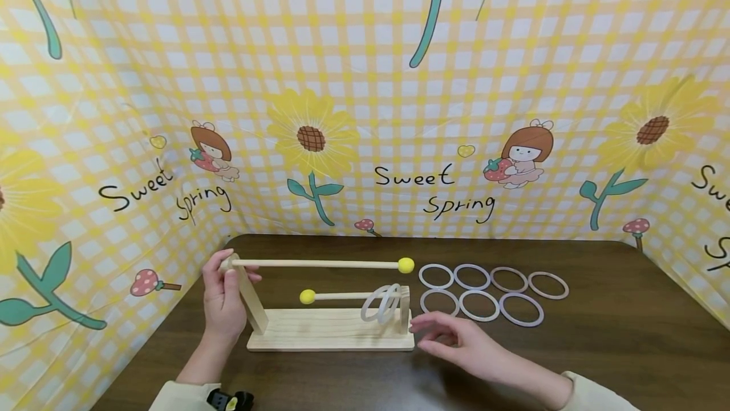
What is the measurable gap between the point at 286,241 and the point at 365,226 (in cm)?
21.8

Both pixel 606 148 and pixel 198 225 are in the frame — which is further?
pixel 198 225

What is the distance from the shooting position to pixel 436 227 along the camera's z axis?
26.88 inches

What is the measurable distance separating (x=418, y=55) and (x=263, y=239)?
0.596 meters

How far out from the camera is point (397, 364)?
440 mm

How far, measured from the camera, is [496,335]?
48.5 cm

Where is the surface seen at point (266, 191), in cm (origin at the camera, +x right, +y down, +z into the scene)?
(-24.5, -3.6, 62.2)

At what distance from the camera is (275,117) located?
20.44 inches

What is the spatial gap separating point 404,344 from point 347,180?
0.353 metres

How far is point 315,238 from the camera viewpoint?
74.0cm

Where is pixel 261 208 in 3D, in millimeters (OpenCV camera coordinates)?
(-277, 8, 671)

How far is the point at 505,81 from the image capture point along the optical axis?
17.54 inches

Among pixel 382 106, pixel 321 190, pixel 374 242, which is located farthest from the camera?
pixel 374 242

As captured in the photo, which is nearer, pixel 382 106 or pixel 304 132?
pixel 382 106

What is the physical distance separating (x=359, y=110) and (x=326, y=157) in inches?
5.04

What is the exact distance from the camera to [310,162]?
572mm

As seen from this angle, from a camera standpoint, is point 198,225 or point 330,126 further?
point 198,225

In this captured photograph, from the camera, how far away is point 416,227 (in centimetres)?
68.7

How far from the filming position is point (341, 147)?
53.0 centimetres

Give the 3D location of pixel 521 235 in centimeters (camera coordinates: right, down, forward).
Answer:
(35.9, 8.1, 68.8)

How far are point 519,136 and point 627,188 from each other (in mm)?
299

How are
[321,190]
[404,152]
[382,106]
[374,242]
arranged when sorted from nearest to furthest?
[382,106] → [404,152] → [321,190] → [374,242]

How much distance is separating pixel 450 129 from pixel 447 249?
33.0 centimetres
